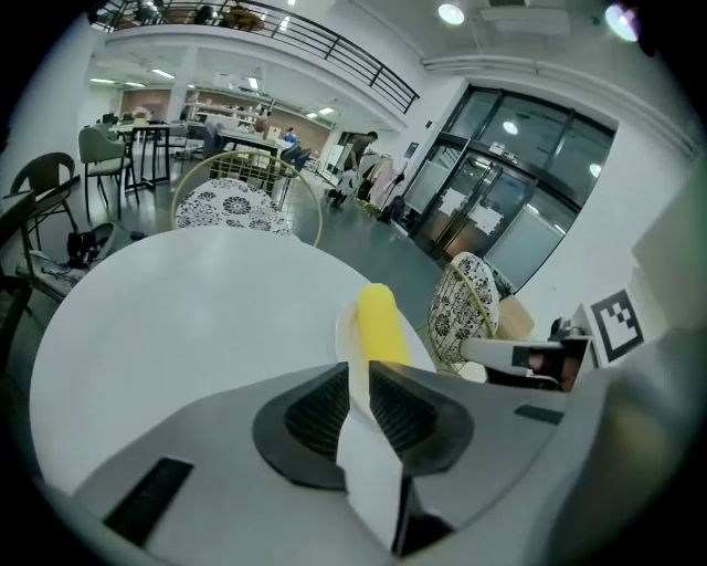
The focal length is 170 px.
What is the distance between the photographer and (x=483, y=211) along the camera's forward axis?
8.363ft

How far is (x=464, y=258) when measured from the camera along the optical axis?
50.5cm

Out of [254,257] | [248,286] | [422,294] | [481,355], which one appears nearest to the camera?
[481,355]

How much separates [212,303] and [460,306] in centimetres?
59.9

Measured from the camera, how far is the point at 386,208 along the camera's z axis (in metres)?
3.64

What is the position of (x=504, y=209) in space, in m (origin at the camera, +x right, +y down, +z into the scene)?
(2.655, -1.300, 2.261)

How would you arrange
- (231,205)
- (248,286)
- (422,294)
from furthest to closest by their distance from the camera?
(422,294)
(231,205)
(248,286)

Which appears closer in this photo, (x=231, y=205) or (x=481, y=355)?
(x=481, y=355)

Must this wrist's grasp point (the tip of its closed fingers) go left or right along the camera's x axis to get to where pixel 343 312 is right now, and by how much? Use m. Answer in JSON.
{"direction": "left", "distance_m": 0.026}

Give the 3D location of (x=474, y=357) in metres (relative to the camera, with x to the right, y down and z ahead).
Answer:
(0.129, 0.082, 0.150)

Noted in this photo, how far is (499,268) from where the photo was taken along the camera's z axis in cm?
239.9

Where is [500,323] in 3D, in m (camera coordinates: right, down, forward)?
(1.588, 0.452, 1.461)

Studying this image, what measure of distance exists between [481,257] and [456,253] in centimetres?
47.8

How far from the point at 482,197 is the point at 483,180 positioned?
1.171 ft

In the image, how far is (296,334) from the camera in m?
0.18

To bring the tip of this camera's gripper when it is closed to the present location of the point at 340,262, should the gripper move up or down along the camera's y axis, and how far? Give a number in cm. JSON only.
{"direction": "up", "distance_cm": 9.2}

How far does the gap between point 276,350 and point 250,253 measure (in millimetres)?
160

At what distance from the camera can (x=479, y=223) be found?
2.62 m

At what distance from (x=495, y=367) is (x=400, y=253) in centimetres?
267.6

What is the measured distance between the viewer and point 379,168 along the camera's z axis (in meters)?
3.42

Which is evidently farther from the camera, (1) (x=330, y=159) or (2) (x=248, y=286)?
(1) (x=330, y=159)

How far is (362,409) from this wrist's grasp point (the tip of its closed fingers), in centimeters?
8.5

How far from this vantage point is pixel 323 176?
5.18 metres

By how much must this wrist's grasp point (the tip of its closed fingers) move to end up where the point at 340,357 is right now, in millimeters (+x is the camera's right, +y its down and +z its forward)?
(-25, 34, 74)

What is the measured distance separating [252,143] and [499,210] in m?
3.71

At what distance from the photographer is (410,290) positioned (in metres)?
1.91

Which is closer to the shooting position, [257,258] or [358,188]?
[257,258]
